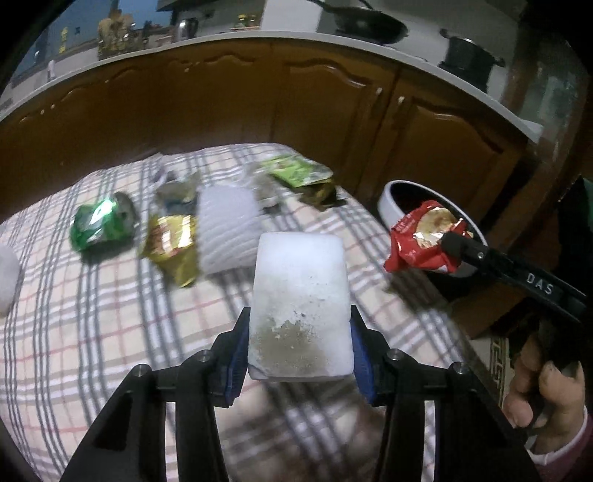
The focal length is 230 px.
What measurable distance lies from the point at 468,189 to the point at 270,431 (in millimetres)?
720

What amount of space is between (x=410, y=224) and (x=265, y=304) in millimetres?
148

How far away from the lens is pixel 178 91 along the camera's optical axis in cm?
94.8

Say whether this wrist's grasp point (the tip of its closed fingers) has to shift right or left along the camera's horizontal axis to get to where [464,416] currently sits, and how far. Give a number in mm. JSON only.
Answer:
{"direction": "right", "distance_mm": 51}

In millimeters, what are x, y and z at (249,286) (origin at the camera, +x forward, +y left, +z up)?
(209, 47, -32)

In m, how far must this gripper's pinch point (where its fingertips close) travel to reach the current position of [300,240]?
0.041

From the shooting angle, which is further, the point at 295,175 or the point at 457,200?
the point at 457,200

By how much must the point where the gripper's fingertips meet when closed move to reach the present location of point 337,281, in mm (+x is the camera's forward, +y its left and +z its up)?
(-11, -20, 19)

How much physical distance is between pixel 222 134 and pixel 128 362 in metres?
1.145

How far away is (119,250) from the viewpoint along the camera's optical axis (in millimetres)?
207

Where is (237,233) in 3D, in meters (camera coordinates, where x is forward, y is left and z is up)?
(0.182, 0.051, 0.014)

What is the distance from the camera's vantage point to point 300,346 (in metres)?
0.100

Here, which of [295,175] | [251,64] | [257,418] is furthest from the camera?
[251,64]

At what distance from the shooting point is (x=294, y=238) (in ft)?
0.439

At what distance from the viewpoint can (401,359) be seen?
0.238ft

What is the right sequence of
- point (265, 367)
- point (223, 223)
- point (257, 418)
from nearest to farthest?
point (265, 367) → point (257, 418) → point (223, 223)

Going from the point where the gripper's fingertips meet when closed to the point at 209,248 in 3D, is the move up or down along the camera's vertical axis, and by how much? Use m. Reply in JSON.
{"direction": "up", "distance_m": 0.038}

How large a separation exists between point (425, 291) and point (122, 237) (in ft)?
1.133

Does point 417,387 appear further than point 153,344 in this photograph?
No

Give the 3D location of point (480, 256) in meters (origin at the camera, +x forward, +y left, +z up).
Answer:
(0.144, -0.144, -0.003)

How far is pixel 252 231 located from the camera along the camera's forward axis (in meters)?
0.187

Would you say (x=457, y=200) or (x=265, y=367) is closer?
(x=265, y=367)

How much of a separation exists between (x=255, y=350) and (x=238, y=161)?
0.344 m

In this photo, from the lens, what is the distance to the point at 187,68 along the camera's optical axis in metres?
0.882

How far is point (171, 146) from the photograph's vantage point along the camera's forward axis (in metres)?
1.166

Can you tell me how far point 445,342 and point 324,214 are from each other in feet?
0.680

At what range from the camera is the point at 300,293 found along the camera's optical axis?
114 millimetres
